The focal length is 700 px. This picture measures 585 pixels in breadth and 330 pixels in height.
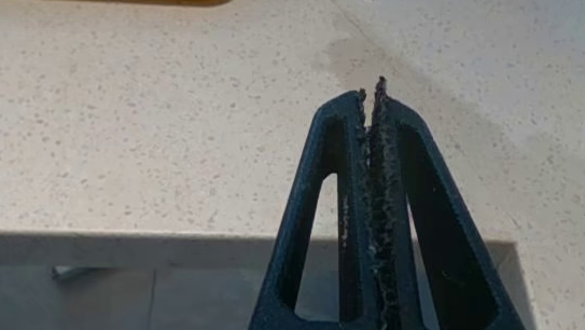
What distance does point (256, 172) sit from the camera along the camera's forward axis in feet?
1.350

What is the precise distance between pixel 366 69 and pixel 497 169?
0.111m

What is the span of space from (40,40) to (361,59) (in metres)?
0.217

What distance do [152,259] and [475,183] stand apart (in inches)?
7.71

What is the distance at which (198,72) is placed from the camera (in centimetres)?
45.6

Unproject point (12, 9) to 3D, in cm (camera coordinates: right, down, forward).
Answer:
(-19.4, -10.8, 47.9)

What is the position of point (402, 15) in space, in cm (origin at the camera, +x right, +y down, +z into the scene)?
(8.1, -11.0, 50.7)

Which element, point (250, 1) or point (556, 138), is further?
point (250, 1)

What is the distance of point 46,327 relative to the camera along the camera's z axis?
1.244 metres

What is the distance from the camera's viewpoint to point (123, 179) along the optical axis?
1.316ft

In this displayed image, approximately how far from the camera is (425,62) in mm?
479

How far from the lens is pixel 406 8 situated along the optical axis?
20.19 inches

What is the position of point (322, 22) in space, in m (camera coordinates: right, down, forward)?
(0.022, -0.103, 0.496)

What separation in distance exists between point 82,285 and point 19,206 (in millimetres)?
969

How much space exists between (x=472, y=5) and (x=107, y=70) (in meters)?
0.272

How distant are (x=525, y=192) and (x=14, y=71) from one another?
0.330 metres

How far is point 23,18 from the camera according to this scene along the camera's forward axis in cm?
47.4

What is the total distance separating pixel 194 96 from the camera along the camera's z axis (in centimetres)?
44.3

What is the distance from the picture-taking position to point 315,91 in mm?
454
